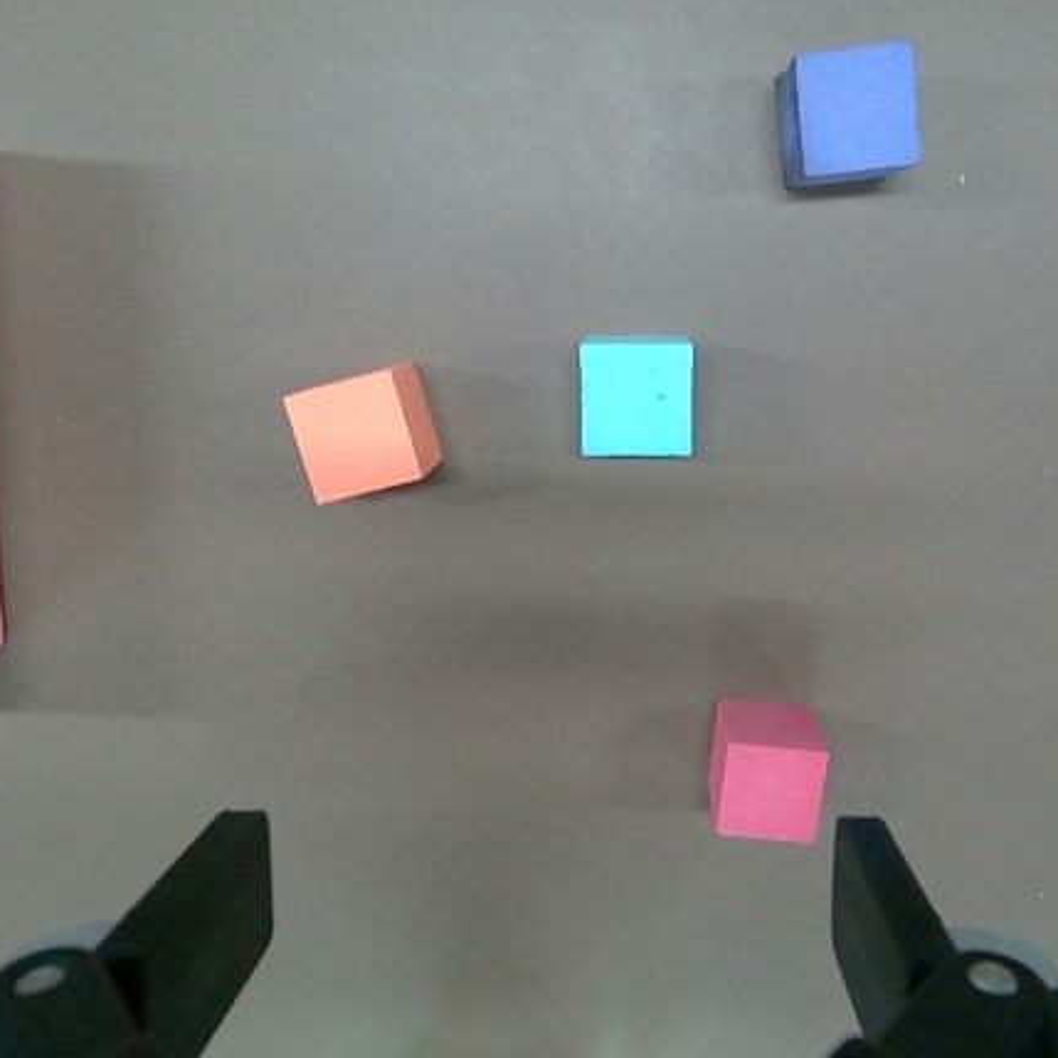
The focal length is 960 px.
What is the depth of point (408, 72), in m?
0.521
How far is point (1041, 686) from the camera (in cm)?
59.7
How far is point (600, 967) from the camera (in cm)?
64.0
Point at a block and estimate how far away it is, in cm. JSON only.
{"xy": [770, 748], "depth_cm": 54.2}
